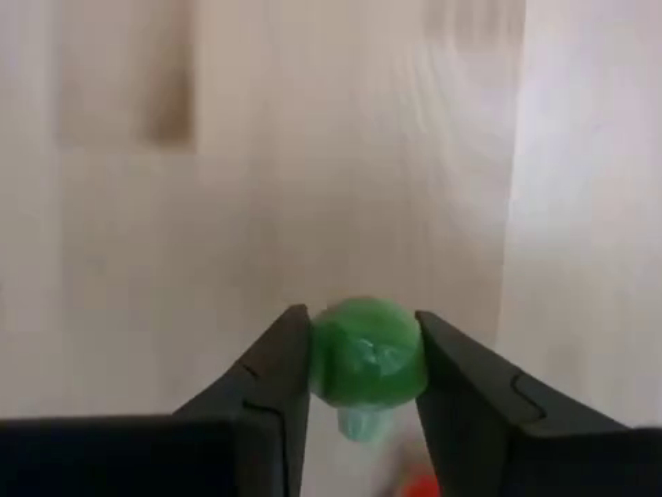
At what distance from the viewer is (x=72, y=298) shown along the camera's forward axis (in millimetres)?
146

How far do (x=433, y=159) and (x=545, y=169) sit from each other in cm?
3.1

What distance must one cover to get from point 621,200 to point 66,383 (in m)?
0.182

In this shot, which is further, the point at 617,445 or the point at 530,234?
the point at 530,234

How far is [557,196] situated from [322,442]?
0.336ft

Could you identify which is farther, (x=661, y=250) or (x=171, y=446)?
(x=661, y=250)

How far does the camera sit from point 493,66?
12.3cm

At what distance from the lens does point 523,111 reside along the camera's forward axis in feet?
0.405

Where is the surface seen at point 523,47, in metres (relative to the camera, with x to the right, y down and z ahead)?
(0.053, -0.055, 0.122)

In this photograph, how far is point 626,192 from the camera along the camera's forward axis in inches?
4.83

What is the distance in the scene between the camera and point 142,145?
0.450 feet

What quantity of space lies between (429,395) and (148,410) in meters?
0.103

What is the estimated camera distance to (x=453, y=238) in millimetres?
130

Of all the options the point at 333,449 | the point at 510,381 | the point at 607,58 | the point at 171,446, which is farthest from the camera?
the point at 333,449

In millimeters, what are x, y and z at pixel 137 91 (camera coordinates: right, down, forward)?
(-59, -48, 135)

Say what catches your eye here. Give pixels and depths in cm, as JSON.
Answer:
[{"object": "small green-and-red toy vegetable", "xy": [362, 356], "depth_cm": 8.8}]

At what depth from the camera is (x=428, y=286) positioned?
0.433 ft

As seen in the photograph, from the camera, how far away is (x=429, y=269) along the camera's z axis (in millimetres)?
131
